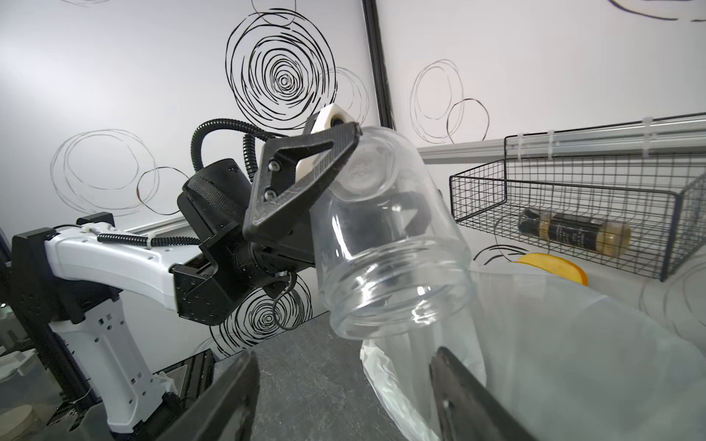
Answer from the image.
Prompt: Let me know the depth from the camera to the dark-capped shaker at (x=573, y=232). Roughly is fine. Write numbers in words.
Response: thirty-one centimetres

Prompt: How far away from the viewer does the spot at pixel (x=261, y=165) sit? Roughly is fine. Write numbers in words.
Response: seventeen centimetres

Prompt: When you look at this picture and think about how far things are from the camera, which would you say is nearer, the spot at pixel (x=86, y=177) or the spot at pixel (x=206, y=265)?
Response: the spot at pixel (x=206, y=265)

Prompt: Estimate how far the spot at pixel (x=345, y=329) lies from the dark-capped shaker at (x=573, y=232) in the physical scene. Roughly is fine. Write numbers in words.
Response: thirty-four centimetres

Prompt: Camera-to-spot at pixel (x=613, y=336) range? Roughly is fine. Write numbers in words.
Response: twenty-five centimetres

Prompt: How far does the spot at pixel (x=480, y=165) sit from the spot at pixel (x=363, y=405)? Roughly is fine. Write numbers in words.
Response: fifty-seven centimetres

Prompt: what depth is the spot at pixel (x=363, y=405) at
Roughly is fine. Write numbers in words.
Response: fifty-one centimetres

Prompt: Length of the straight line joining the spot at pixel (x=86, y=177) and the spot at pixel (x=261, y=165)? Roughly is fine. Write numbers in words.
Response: seventy centimetres

